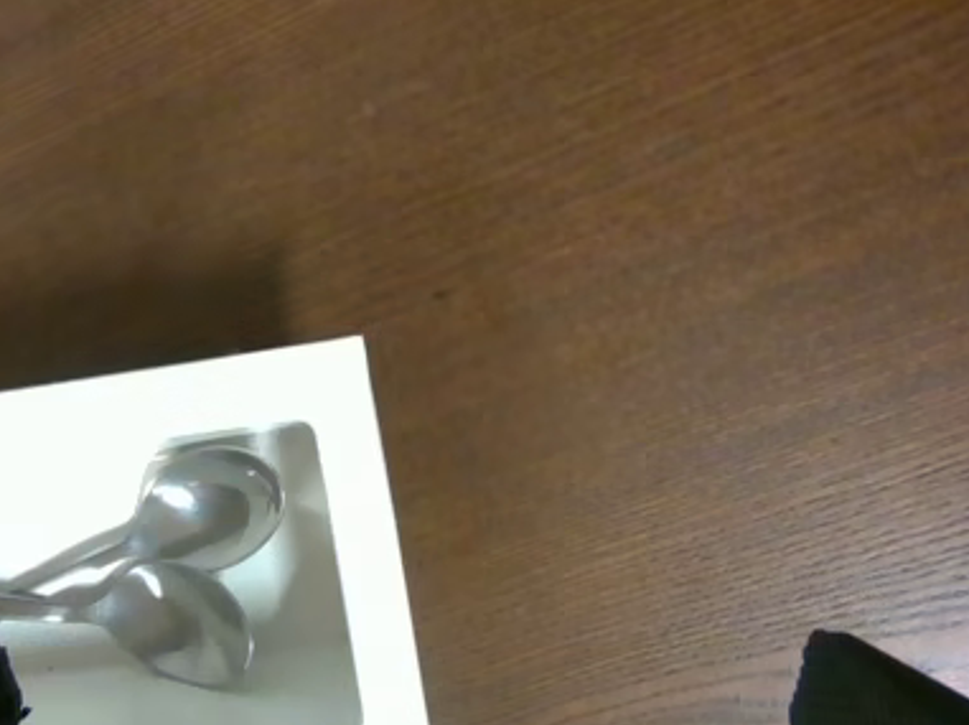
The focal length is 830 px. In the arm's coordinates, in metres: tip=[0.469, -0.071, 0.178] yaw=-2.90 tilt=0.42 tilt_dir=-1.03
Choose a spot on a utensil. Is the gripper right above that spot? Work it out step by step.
Utensil: pixel (207, 520)
Going straight down, the gripper lands at: (469, 459)
Error right in the picture ~ -0.085 m
Error up in the picture ~ -0.020 m
Picture right, in the arm's axes = (cos(yaw), sin(yaw)) = (cos(-2.90), sin(-2.90)) = (-0.971, -0.239)
Picture up, in the arm's axes = (-sin(yaw), cos(yaw)) = (0.239, -0.971)
Move = error right * picture right + error up * picture up = -0.085 * (-0.971, -0.239) + (-0.020) * (0.239, -0.971) = (0.078, 0.040) m
Target = tip + move = (0.469, -0.071) + (0.078, 0.040) = (0.547, -0.031) m
Length of the move = sqrt(0.078**2 + 0.040**2) = 0.088 m
Lined up (within 0.02 m)? 0.088 >= 0.02, so no
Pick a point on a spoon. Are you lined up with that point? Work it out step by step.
Spoon: pixel (161, 604)
Going straight down, the gripper lands at: (469, 459)
Error right in the picture ~ -0.102 m
Error up in the picture ~ -0.050 m
Picture right, in the arm's axes = (cos(yaw), sin(yaw)) = (cos(-2.90), sin(-2.90)) = (-0.971, -0.239)
Picture up, in the arm's axes = (-sin(yaw), cos(yaw)) = (0.239, -0.971)
Move = error right * picture right + error up * picture up = -0.102 * (-0.971, -0.239) + (-0.050) * (0.239, -0.971) = (0.087, 0.073) m
Target = tip + move = (0.469, -0.071) + (0.087, 0.073) = (0.556, 0.002) m
Length of the move = sqrt(0.087**2 + 0.073**2) = 0.114 m
Lined up (within 0.02 m)? 0.114 >= 0.02, so no
